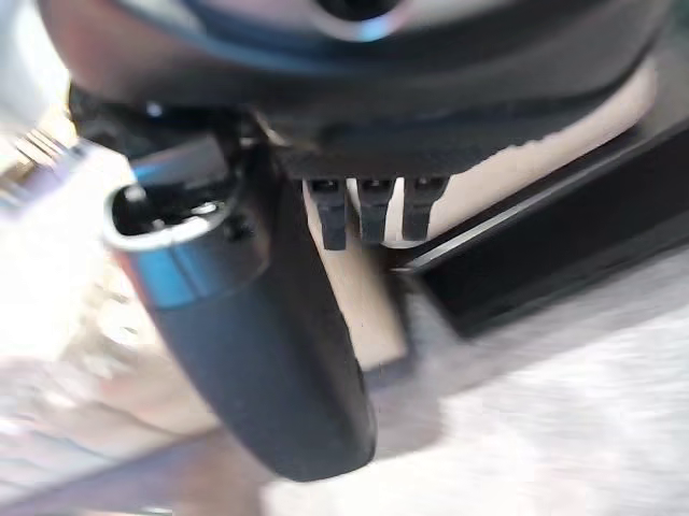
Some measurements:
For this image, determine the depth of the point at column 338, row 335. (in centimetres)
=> 8.7cm
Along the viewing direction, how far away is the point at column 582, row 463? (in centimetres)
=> 37.9cm
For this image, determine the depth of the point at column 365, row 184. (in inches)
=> 4.0in
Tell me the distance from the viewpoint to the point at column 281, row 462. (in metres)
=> 0.085m
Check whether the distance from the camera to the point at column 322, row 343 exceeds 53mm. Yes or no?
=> Yes
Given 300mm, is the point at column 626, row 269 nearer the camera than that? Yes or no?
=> No
